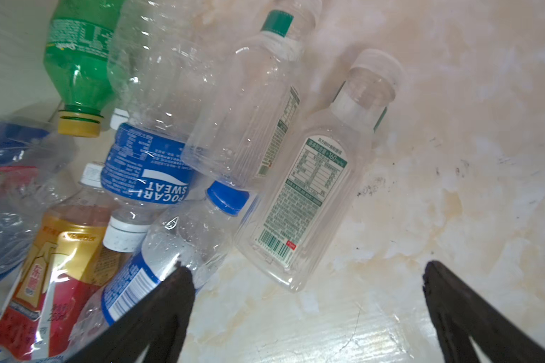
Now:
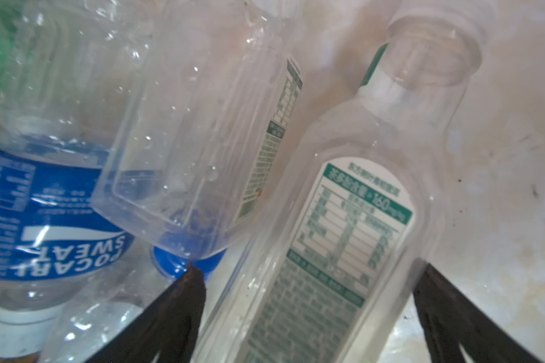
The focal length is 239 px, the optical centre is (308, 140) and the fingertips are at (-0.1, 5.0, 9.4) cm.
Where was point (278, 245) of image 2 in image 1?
[281, 178]
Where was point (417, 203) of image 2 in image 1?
[349, 158]
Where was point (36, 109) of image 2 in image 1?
[155, 107]
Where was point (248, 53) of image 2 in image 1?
[270, 82]
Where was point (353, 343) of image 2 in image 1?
[316, 223]
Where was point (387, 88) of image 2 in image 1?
[344, 104]
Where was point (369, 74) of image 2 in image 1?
[335, 96]
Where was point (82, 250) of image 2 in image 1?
[168, 188]
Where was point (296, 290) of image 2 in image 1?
[289, 198]
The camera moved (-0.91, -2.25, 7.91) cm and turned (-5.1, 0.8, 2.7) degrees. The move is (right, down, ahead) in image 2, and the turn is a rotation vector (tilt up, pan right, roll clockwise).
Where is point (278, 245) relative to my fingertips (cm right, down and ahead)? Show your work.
In image 1: (281, 178)
Lens distortion: small
Without the rotation = (281, 178) rotated by (5.1, -0.8, -2.7) degrees = (279, 158)
Disparity in y = 158 - 245 = -87 px
Pixels from centre = 158 - 140 = 18 px
Depth = (focal length × move down - pixels from centre × move ahead) / disparity = (239 × (-2.25) - 18 × 7.91) / (-87) = (-537.75 - 142.38) / (-87) = -680.13 / (-87) = 7.8 cm
Right of the camera ≈ -1.0 cm
Down from the camera ≈ 3.2 cm
Offset = (right, down, depth) - fingertips = (-1.0, 3.2, 7.8) - (-0.1, 5.0, 9.4) = (-0.9, -1.8, -1.6) cm
Between the fingers? no
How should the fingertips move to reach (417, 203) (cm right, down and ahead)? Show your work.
In image 1: (349, 158)
Lens distortion: small
Without the rotation = (349, 158) rotated by (5.1, -0.8, -2.7) degrees = (346, 135)
Disparity in x = 346 - 417 = -71 px
Pixels from centre = 346 - 308 = 38 px
Depth = (focal length × move right - pixels from centre × move ahead) / disparity = (239 × (-0.91) - 38 × 7.91) / (-71) = (-217.49 - 300.58) / (-71) = -518.07 / (-71) = 7.3 cm
Right of the camera = (x - centre x) × depth / focal length = (417 - 308) × 7.3 / 239 = 3.3 cm
Down from the camera = (y - centre y) × depth / focal length = (203 - 140) × 7.3 / 239 = 1.9 cm
Offset = (right, down, depth) - fingertips = (3.3, 1.9, 7.3) - (-0.1, 5.0, 9.4) = (3.4, -3.1, -2.1) cm
Between the fingers? no
